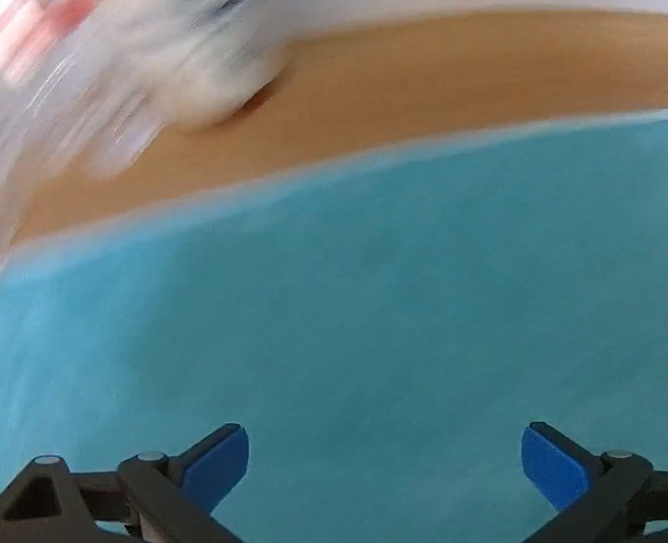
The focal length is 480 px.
### I wonder if the teal towel at (x=418, y=290) is further away from the camera than the point at (x=446, y=443).
yes

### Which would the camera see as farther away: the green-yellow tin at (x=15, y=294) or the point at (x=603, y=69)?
I'd need a view that shows the green-yellow tin, and this one doesn't.

### Check whether the point at (x=640, y=241) lies at a greater depth than the point at (x=209, y=472).
yes

